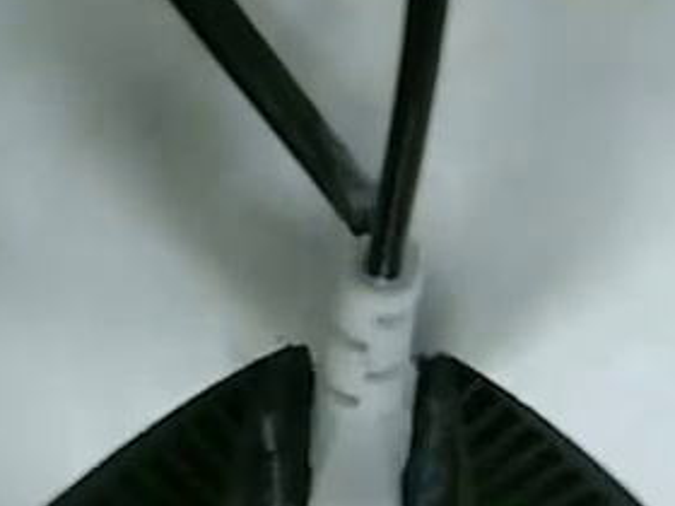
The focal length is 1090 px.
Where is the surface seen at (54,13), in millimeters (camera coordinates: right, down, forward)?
(-28, -24, 110)

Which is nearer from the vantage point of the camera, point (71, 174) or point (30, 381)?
point (71, 174)

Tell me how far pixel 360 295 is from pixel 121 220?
30 millimetres

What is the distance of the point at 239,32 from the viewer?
0.104 m

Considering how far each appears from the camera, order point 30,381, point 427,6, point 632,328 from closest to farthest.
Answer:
point 427,6 < point 632,328 < point 30,381

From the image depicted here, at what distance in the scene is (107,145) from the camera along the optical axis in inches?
4.67

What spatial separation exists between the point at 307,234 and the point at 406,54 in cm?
2.7

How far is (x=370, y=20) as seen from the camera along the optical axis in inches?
4.08

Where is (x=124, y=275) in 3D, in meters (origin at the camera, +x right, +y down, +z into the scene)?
(-0.025, 0.003, 0.129)

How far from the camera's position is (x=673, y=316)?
118 mm

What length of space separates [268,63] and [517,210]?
3.0 cm

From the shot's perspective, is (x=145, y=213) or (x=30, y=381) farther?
(x=30, y=381)

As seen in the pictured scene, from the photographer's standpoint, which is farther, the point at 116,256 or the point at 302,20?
the point at 116,256

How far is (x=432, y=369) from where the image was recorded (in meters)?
0.123

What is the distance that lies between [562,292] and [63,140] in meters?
0.057

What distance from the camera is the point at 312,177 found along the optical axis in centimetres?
11.3

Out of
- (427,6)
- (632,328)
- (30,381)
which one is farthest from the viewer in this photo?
(30,381)

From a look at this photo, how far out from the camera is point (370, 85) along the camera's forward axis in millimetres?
108

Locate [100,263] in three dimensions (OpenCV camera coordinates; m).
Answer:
(-0.028, 0.001, 0.129)

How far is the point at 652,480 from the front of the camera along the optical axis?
0.133m

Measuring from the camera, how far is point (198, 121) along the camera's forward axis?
0.114 m
